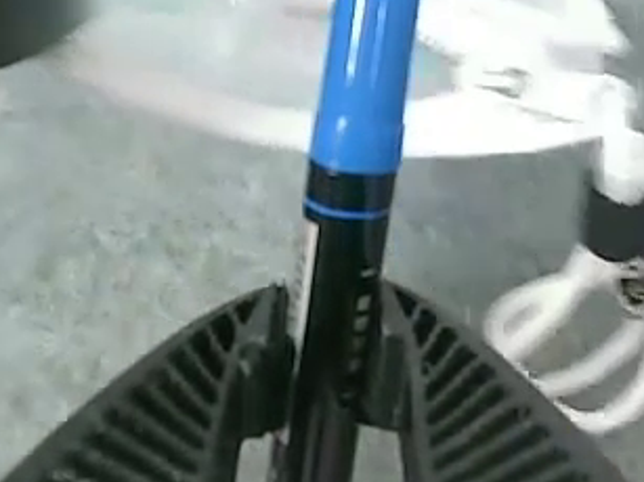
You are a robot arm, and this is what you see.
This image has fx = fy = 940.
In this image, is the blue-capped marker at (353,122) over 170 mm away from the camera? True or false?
false
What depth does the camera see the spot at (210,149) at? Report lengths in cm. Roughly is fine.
Its depth is about 36 cm.
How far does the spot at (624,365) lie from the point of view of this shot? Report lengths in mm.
286 mm or so.
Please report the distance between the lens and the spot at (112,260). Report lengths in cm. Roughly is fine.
Around 35 cm.
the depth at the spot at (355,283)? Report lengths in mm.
About 123 mm.
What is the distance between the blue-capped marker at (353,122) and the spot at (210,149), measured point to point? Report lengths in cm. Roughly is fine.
~25 cm
